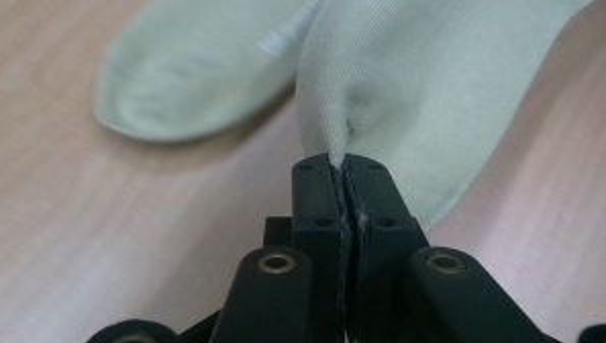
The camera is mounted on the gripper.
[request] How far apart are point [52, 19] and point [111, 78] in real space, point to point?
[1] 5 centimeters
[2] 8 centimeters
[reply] [1] 5 centimeters
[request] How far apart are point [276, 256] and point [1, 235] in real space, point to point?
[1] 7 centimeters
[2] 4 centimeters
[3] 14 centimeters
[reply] [3] 14 centimeters
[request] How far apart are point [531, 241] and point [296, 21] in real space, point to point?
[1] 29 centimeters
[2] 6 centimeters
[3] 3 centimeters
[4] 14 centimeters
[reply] [4] 14 centimeters
